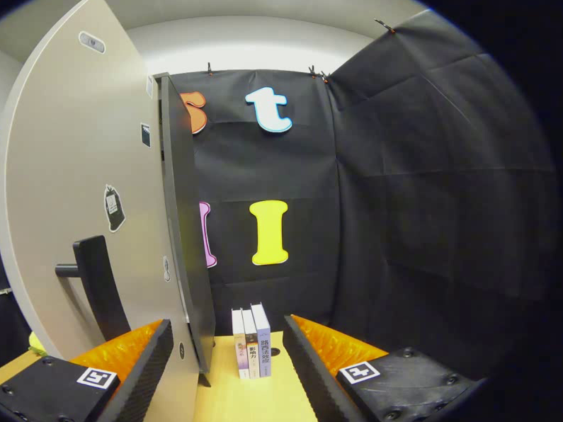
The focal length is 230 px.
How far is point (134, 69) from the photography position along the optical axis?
0.864 ft

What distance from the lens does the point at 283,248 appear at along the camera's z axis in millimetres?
991

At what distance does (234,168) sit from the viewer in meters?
0.92

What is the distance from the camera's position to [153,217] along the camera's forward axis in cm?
32.7

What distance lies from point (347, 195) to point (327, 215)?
0.465 ft

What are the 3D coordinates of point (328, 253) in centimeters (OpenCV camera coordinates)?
(22.9, 22.4, 106.3)

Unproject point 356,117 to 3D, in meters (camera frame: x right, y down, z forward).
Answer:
(0.357, -0.471, 0.932)

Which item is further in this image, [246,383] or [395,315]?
[395,315]

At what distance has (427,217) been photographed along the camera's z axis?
2.221 ft

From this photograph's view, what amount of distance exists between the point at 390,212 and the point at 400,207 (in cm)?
5.7

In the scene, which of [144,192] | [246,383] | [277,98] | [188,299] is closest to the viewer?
[144,192]

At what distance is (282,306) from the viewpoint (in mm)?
1002

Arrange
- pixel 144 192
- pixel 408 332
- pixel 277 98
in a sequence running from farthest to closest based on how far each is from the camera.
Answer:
pixel 277 98
pixel 408 332
pixel 144 192

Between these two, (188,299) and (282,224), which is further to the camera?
(282,224)

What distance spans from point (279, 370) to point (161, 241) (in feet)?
1.92

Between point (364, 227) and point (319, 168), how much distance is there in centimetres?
35.8

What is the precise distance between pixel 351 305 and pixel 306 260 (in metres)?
0.35

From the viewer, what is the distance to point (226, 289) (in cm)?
91.6

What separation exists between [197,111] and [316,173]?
60.4cm

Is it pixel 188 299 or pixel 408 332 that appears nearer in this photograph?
pixel 188 299

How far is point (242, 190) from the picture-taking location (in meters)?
0.93

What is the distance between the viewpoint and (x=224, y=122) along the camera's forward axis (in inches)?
35.64

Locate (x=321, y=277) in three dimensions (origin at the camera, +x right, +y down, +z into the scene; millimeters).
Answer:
(203, 353, 1058)
